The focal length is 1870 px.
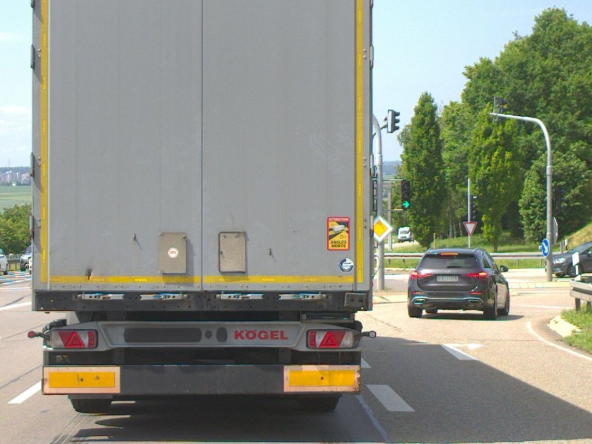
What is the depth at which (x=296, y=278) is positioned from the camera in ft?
45.2

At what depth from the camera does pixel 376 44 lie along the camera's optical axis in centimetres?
1378

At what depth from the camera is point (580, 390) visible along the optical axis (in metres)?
19.9

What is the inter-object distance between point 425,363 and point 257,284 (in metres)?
10.2

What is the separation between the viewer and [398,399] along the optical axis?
18294 millimetres

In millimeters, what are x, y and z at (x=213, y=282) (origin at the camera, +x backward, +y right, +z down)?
(-13702, -606, 437)

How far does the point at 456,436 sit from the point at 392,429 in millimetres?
619

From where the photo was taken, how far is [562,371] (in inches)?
892

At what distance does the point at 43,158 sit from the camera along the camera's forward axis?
1357 cm

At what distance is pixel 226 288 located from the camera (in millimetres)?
13725

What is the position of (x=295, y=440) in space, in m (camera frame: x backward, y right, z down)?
(-14.24, -0.01, 1.66)

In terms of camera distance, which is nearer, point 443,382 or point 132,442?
point 132,442

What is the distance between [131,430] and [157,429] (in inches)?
8.0

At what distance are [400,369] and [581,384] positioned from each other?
2.80 meters

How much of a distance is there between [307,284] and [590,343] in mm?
15693

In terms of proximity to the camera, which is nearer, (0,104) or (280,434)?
(0,104)

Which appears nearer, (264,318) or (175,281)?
(175,281)

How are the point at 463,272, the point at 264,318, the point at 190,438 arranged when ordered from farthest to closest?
1. the point at 463,272
2. the point at 264,318
3. the point at 190,438

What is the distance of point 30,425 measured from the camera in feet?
50.1

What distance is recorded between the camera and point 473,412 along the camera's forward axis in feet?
56.2

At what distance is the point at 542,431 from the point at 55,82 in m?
5.03

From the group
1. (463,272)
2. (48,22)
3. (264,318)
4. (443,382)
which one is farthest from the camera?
(463,272)

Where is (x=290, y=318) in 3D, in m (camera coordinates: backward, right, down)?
(-16.38, -0.05, 0.84)
